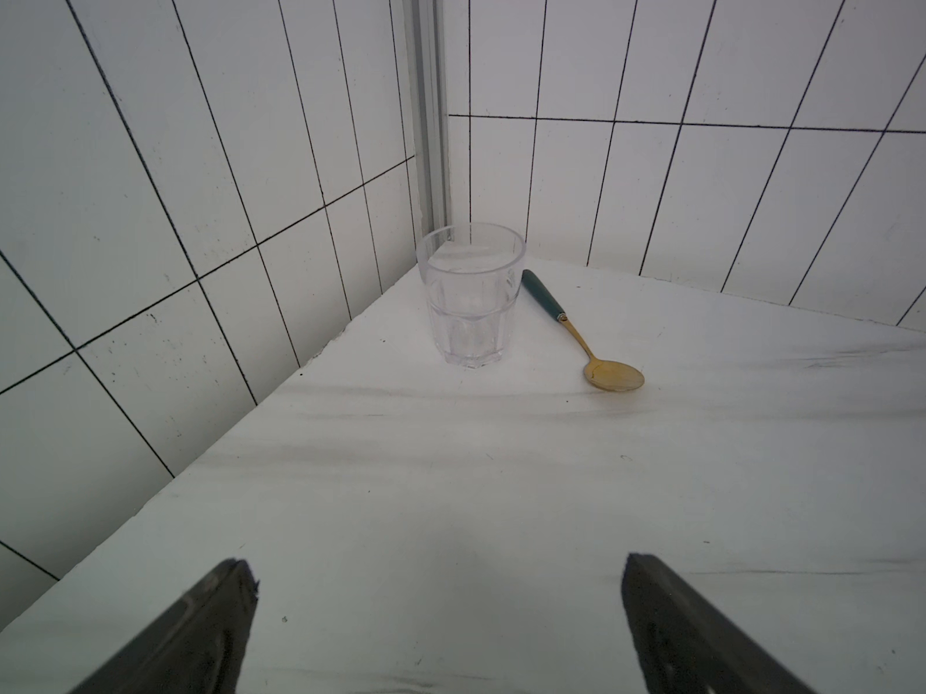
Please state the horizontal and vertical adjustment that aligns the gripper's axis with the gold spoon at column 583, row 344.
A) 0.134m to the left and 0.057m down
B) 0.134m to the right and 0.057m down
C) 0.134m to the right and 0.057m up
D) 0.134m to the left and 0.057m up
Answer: B
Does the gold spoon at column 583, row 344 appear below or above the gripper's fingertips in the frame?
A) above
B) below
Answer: A
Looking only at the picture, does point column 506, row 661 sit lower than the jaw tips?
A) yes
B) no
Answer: A
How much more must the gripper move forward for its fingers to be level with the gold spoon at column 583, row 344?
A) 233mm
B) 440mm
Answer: A
